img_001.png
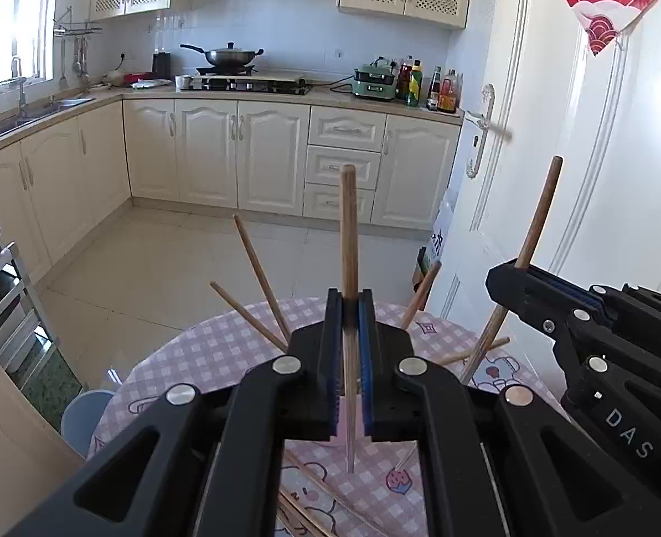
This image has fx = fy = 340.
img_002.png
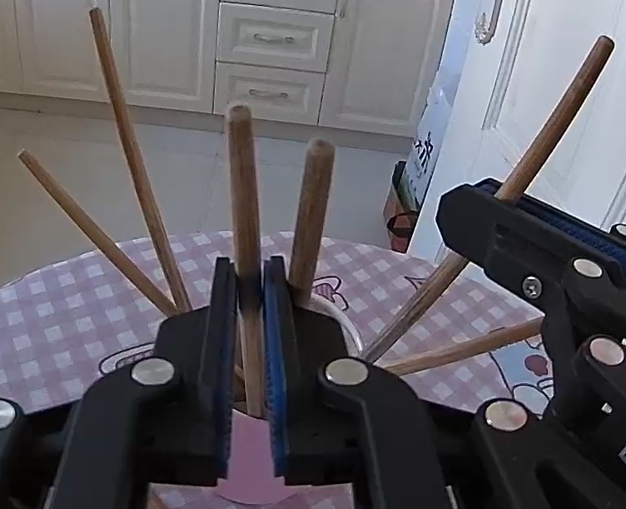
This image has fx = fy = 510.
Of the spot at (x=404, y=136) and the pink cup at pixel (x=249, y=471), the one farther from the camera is the spot at (x=404, y=136).
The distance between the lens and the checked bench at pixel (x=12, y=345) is 0.31 m.
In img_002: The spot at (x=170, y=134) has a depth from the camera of 1.81 m.
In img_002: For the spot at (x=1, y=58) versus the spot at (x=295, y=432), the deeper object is the spot at (x=1, y=58).
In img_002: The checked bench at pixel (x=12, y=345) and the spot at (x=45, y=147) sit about 1.57 m from each other.
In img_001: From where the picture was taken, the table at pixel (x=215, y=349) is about 0.41 m away.
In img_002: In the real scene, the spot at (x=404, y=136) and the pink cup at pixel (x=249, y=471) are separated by 1.81 m, point to point.
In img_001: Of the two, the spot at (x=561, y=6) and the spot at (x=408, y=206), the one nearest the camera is the spot at (x=561, y=6).
